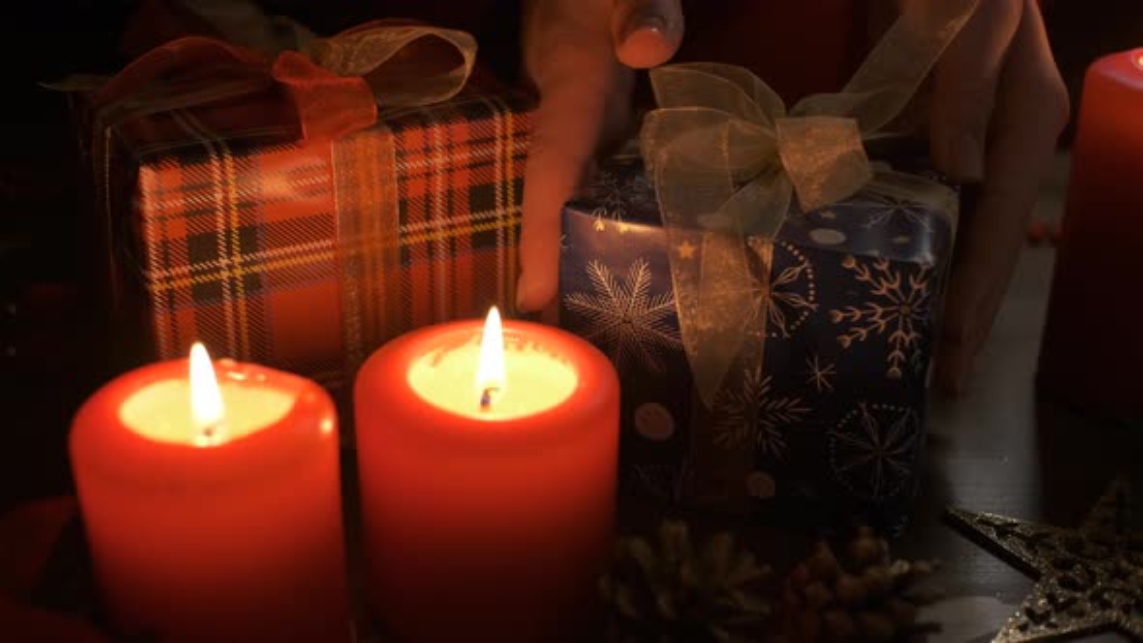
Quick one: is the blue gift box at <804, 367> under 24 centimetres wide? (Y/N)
Y
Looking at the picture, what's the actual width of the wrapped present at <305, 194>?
13.8 centimetres
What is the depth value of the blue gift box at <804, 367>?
61.7 centimetres
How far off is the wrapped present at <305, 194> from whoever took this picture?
63.9 centimetres
